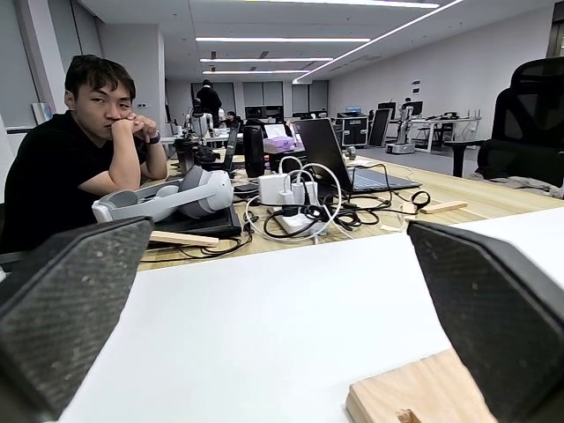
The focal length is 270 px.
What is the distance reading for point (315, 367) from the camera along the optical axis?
0.27 m

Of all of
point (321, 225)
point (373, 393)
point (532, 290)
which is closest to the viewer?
point (532, 290)

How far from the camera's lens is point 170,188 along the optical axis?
663mm

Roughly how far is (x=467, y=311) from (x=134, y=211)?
0.62 meters

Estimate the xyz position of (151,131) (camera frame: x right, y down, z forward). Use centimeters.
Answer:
(-46.8, -31.4, 97.1)

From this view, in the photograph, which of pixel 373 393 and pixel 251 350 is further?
pixel 251 350

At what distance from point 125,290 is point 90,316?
1.5 centimetres

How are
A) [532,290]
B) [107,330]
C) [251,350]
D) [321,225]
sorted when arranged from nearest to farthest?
[532,290], [107,330], [251,350], [321,225]

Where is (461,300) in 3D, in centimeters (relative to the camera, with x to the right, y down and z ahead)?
(4.5, 2.0, 6.6)

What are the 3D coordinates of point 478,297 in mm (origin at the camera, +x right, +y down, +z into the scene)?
(45, 18, 60)

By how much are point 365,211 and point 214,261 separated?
43.9 centimetres

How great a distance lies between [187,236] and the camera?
540 millimetres

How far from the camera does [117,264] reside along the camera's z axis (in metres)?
0.07

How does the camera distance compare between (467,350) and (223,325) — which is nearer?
(467,350)

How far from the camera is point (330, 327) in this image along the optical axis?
1.033 feet

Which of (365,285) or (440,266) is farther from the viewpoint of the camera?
(365,285)

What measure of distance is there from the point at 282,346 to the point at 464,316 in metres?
0.26

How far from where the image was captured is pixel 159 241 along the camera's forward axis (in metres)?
0.52

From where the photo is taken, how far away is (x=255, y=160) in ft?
3.67

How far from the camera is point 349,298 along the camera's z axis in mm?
365

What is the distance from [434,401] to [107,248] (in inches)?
9.79

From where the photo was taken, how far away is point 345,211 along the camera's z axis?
70.0cm

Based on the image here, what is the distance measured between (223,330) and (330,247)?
263 millimetres
